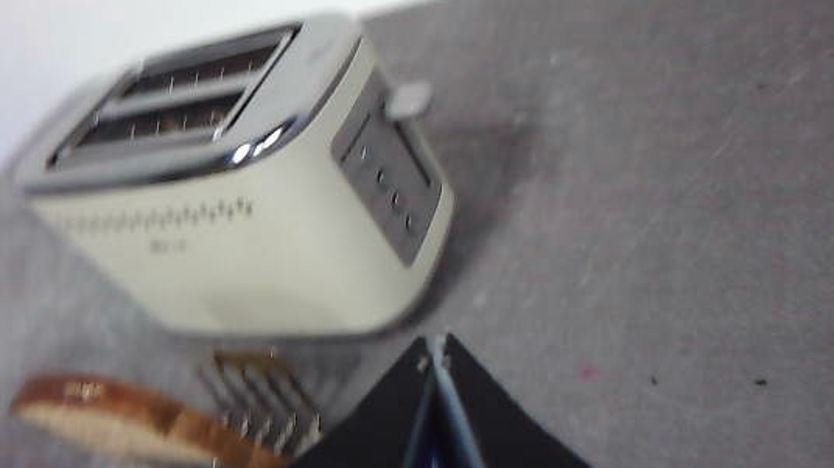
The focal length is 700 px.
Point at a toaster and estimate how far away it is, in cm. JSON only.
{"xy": [252, 181], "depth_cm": 37.2}
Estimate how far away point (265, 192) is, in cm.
37.7
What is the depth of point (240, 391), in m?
0.495
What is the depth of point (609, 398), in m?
0.384
